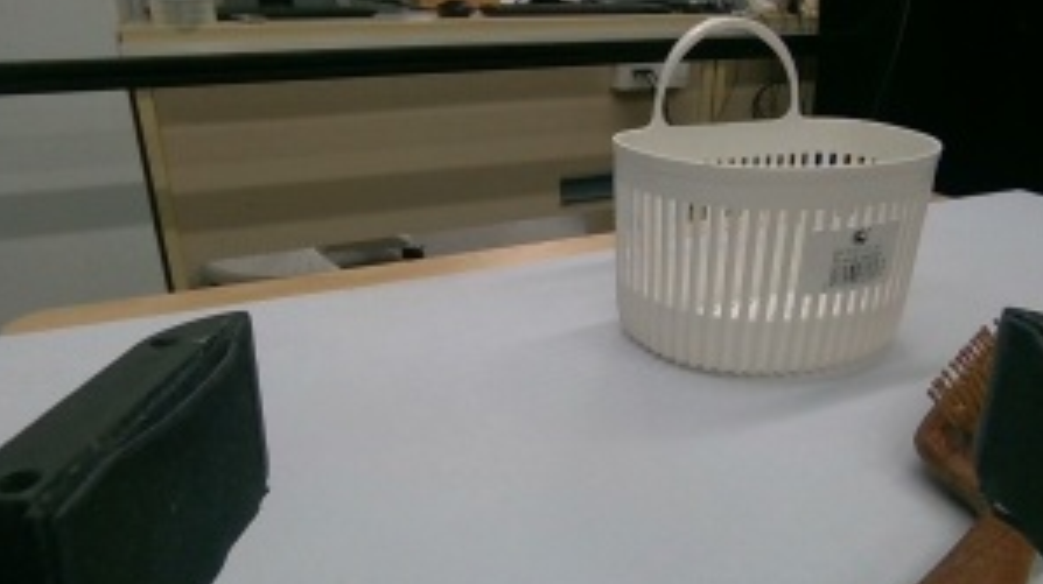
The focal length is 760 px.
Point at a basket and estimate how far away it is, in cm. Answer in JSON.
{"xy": [768, 208], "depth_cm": 32.2}
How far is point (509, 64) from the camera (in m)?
1.19
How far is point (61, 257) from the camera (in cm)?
128.8
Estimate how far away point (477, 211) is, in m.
1.61
